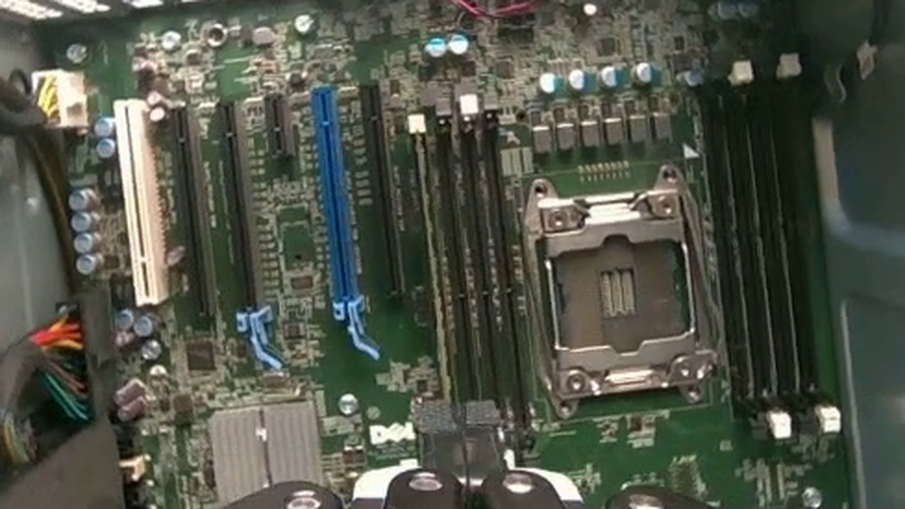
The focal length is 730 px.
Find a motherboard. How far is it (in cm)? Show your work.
Position in the image: (382, 217)
Opposite edges: (114, 305), (814, 219)
Size in pixels = √((814 - 114)² + (305 - 219)²) = 705 px
Actual size ≈ 30.6 cm
Depth = focal length × actual size / size in pixels = 730 × 30.6 / 705 = 31.7 cm
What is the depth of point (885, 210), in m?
0.276
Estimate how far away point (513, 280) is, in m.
0.314
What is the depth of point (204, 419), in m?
0.316
